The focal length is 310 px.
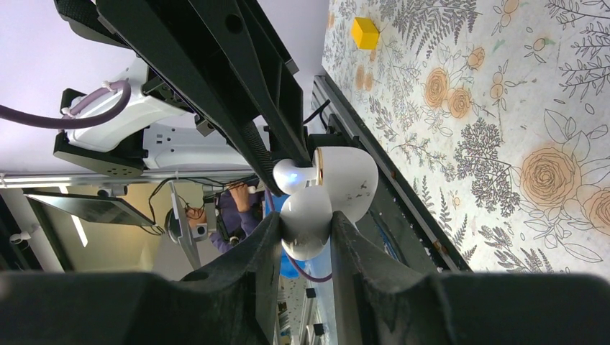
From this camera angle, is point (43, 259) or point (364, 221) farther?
point (43, 259)

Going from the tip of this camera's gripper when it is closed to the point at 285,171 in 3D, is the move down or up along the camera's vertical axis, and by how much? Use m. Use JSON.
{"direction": "up", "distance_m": 0.020}

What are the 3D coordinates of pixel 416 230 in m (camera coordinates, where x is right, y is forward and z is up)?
(0.125, 0.359, -0.063)

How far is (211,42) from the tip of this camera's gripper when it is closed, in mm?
104

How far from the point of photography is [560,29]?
0.19 m

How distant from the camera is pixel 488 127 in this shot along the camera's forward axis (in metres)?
0.25

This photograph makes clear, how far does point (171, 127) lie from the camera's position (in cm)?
48.3

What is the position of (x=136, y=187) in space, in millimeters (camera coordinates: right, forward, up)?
(-498, 897, -32)

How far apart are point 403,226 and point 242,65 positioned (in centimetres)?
30.3

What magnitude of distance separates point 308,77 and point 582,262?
721mm

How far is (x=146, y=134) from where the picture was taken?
466 millimetres

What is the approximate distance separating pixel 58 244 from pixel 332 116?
3.30m

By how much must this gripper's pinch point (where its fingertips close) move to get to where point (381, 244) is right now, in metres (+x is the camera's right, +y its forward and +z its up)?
(0.105, 0.292, -0.079)

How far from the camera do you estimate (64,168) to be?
2.791 ft

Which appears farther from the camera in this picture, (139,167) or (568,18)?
(139,167)

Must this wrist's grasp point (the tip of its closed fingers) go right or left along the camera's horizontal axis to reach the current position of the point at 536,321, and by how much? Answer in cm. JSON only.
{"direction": "right", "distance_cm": 2.3}

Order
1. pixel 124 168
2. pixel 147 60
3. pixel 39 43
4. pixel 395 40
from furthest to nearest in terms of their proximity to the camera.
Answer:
1. pixel 39 43
2. pixel 124 168
3. pixel 395 40
4. pixel 147 60

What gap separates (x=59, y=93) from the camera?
2.407ft

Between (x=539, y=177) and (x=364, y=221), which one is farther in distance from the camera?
(x=364, y=221)

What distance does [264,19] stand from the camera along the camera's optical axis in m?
0.19

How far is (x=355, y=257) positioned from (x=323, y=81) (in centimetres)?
71.3

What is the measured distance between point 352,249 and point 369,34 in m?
0.42

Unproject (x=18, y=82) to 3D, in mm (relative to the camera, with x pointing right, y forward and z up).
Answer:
(-661, 703, 214)

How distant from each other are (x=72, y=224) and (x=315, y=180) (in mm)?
3771

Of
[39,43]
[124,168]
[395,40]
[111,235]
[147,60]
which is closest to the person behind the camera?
[147,60]

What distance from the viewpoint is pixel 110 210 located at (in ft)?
2.94

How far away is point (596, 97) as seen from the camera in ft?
0.57
